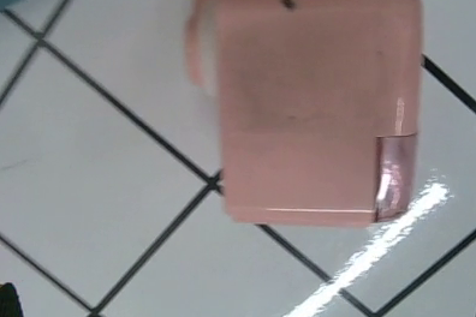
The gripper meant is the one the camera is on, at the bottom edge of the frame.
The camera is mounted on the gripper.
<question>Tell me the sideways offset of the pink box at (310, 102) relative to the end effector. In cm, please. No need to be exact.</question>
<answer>Right 2 cm</answer>
